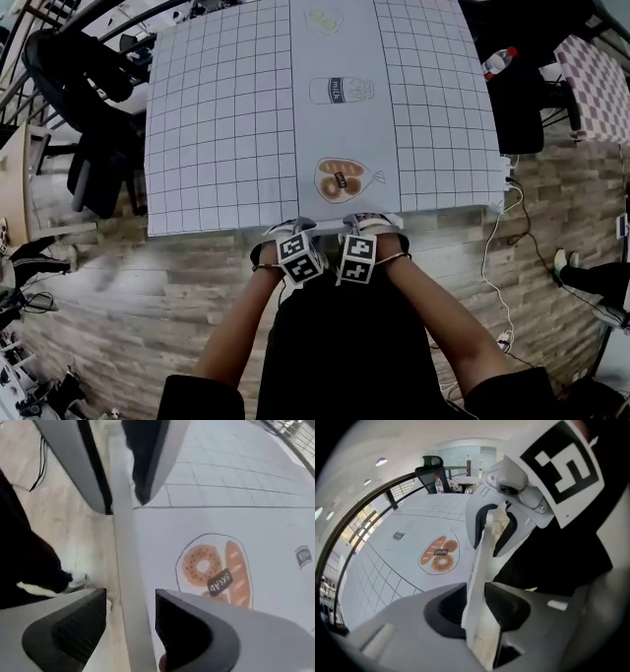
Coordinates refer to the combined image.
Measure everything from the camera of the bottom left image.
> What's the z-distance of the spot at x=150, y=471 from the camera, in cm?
10.6 centimeters.
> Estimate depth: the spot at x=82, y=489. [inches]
3.6 inches.
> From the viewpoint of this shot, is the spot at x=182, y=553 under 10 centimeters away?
Nope.
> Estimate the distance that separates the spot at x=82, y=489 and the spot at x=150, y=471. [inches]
2.3 inches.
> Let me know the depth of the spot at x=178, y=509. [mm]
229 millimeters.
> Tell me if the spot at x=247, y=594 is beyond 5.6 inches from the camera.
Yep.
